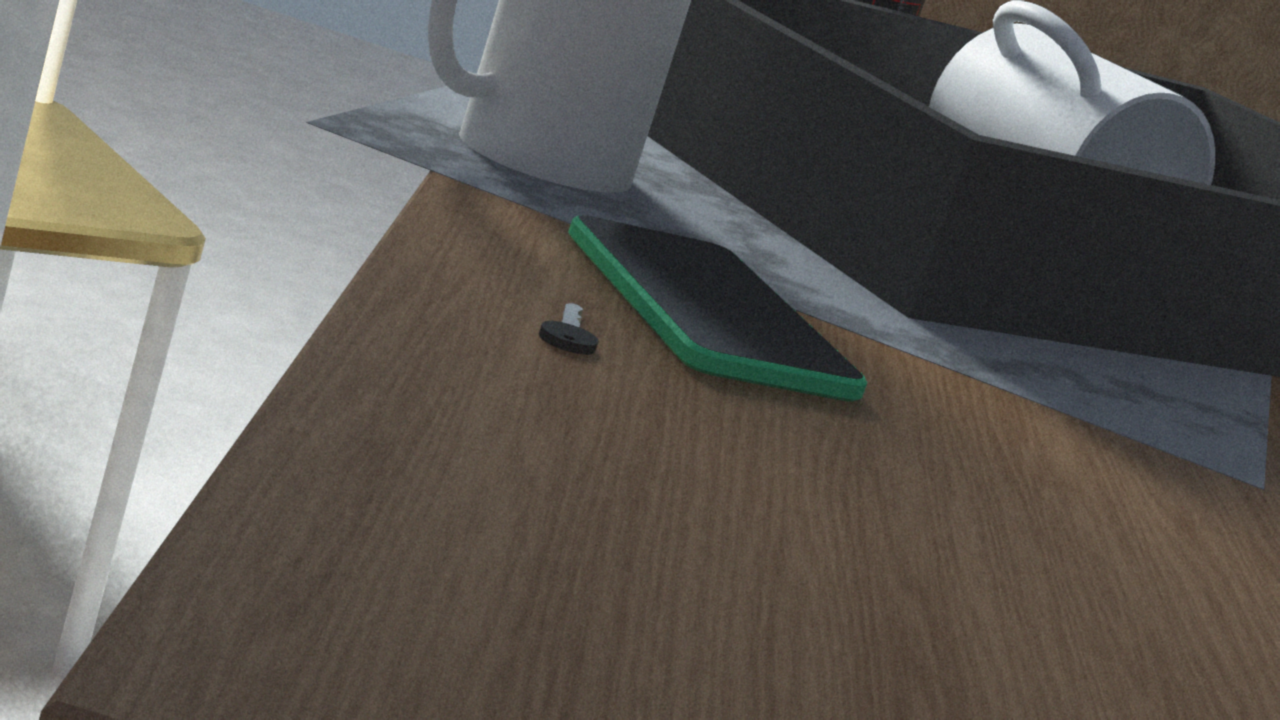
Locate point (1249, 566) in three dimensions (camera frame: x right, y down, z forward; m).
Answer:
(0.195, 0.066, 0.744)

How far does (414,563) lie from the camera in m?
0.539

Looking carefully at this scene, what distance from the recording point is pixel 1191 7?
5.153 ft

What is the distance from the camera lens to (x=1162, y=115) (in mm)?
1141

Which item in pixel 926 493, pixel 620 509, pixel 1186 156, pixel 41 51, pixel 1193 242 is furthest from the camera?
pixel 41 51

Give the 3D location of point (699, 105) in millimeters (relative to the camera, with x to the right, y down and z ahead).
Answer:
(27, -116, 1060)

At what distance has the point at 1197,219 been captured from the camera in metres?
0.966

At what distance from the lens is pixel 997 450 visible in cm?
78.0

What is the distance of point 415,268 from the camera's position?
0.768 metres

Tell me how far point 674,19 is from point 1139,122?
1.059ft

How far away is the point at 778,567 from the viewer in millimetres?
611

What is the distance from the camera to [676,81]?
3.539 feet

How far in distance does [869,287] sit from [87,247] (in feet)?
4.119

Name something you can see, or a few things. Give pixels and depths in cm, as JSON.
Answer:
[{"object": "key", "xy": [569, 333], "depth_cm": 74.0}]

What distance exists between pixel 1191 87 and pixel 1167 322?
0.382 metres

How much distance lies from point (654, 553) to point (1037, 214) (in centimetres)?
38.1

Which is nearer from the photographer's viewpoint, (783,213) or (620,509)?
(620,509)

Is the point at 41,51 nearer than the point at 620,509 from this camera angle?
No
